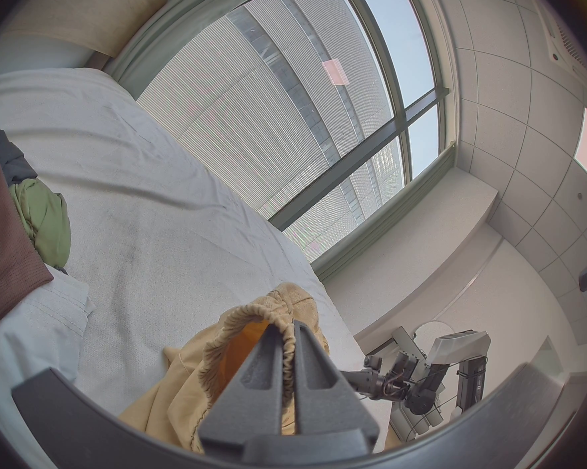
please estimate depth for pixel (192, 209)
approximately 46.2 cm
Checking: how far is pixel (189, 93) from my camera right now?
approximately 67.3 cm
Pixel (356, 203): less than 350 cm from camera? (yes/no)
yes
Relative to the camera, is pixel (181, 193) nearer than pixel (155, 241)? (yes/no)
no
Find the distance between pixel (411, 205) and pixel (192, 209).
approximately 236.3 cm
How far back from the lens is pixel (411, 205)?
approximately 194.7 cm
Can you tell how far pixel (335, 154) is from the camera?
approximately 137.8 cm
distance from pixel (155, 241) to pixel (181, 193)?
approximately 24.6 cm
